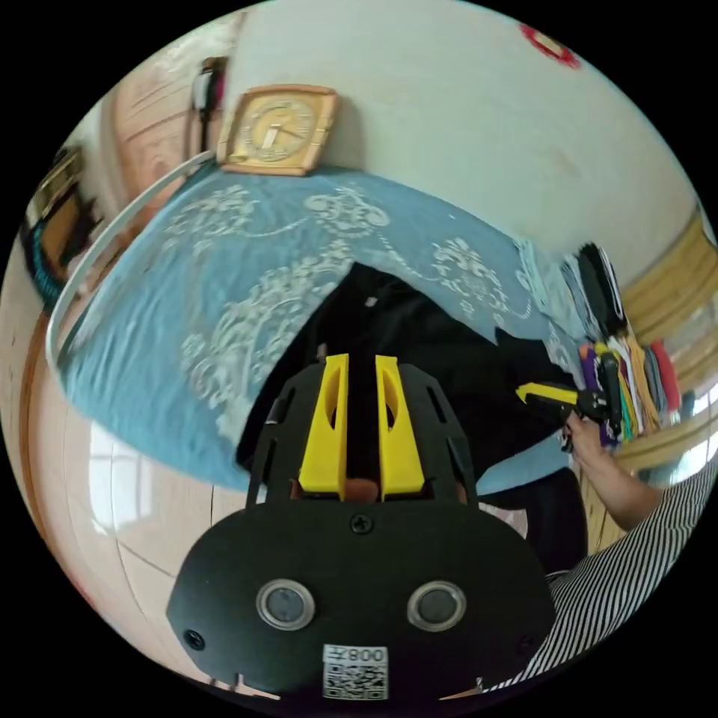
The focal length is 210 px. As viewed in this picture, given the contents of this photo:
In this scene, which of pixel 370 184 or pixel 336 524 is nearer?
pixel 336 524

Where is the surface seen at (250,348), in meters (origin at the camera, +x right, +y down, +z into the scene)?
(-0.220, -0.032, 0.384)

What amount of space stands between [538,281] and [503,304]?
0.381 metres

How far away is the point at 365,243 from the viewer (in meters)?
0.575

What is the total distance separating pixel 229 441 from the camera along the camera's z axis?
12.29 inches

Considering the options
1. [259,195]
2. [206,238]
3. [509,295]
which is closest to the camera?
[206,238]

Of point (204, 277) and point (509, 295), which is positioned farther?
point (509, 295)

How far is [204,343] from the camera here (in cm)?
36.1

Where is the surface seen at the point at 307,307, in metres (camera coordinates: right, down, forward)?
(-0.121, -0.127, 0.449)

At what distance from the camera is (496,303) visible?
0.640m

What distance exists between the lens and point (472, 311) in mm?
585

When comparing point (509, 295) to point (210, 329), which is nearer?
point (210, 329)

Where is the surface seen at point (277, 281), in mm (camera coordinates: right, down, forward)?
(-199, -199, 457)

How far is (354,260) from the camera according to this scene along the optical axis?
0.538 m

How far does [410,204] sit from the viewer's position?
736 mm

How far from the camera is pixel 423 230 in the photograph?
2.230 feet

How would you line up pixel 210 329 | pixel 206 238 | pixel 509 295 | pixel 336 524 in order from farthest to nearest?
pixel 509 295, pixel 206 238, pixel 210 329, pixel 336 524

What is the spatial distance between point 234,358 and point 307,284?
9.40 inches

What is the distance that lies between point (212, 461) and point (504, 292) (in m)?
1.017

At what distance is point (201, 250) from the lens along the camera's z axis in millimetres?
438

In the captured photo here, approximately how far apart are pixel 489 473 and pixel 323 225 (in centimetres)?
82.1

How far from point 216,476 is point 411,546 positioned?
0.400m

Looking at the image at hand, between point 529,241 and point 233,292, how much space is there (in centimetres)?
137.3
